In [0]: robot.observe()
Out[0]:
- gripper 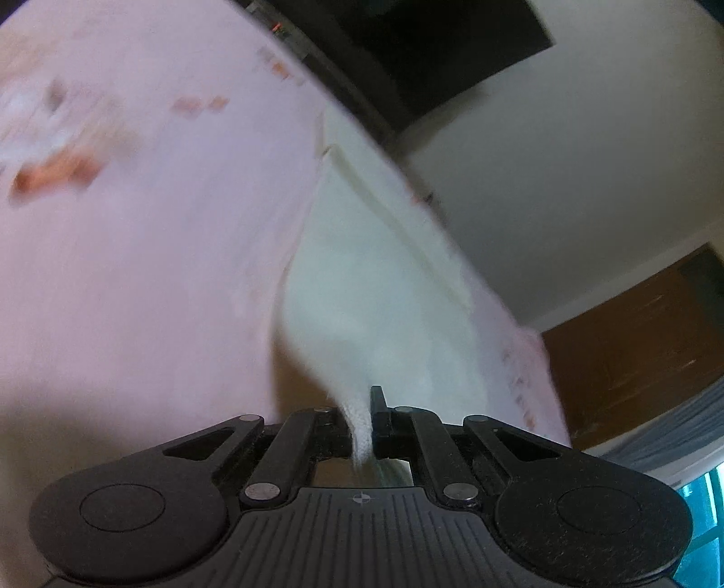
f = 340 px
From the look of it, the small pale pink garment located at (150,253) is 113 millimeters from the camera.
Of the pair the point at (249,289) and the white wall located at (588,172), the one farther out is the white wall located at (588,172).
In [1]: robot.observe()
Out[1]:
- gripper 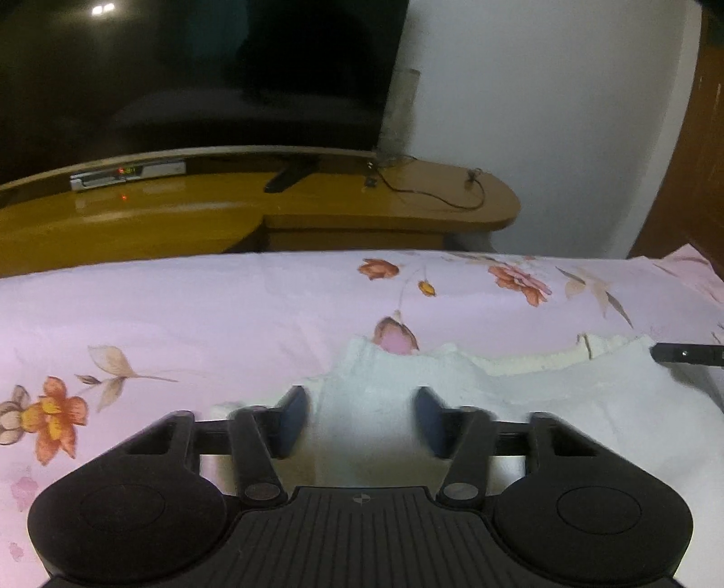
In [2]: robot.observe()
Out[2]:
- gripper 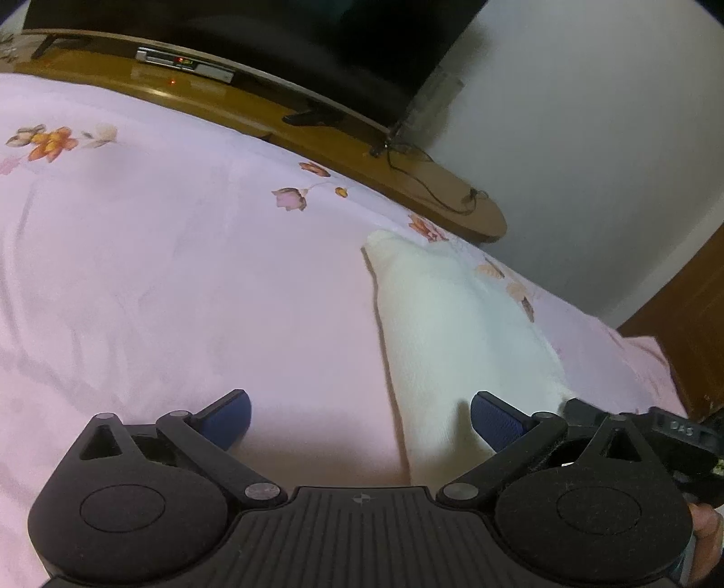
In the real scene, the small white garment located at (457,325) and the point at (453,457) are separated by 76 millimeters, point to point.
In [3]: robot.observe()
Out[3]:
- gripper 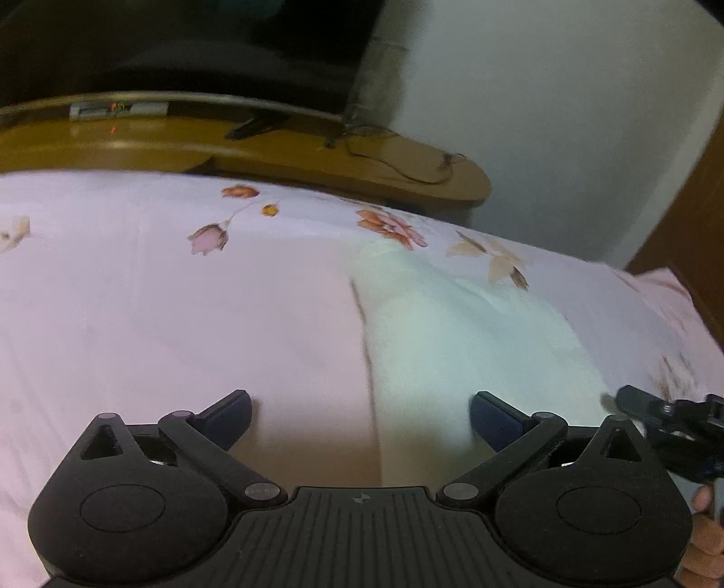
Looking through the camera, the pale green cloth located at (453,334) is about 185 millimeters away.
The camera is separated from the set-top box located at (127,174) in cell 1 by 507 millimeters.
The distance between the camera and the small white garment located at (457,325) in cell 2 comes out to 190 millimeters.
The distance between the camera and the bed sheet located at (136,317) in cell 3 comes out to 160 millimeters.
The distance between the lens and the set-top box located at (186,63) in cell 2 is 525 millimeters.
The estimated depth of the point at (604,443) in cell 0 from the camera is 1535 millimeters.
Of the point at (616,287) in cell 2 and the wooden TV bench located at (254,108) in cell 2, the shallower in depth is the wooden TV bench located at (254,108) in cell 2.
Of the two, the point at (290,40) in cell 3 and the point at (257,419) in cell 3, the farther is the point at (290,40) in cell 3.
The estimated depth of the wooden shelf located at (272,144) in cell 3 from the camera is 590 millimeters.
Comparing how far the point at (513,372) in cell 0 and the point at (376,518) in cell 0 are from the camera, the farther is the point at (513,372) in cell 0.
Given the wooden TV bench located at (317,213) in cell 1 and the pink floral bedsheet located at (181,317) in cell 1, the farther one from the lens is the wooden TV bench.
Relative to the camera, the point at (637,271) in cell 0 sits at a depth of 1702 millimeters.
